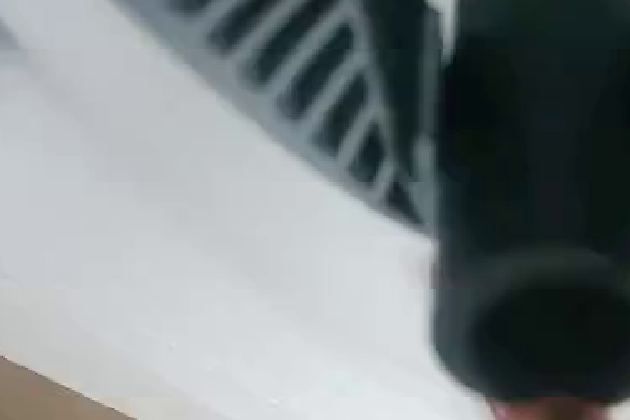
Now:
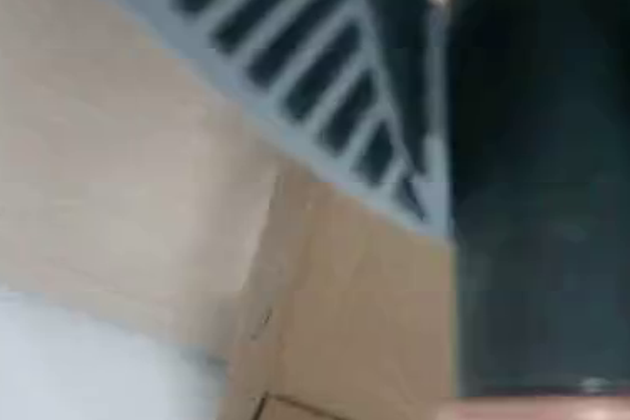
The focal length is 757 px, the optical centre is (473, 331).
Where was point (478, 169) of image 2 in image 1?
moved
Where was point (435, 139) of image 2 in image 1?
moved
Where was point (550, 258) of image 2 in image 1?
moved
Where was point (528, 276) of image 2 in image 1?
moved
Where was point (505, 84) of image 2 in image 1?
moved
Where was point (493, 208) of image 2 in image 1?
moved
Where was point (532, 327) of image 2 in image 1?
moved
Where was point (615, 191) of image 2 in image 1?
moved
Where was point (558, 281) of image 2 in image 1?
moved
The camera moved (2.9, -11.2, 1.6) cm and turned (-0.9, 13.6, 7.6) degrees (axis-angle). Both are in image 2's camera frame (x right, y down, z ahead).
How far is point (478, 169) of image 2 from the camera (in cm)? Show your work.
In image 1: it moved, so can't triangulate
Estimated depth ~ 11.4 cm
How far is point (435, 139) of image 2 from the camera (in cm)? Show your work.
In image 1: it moved, so can't triangulate
Estimated depth ~ 11.2 cm
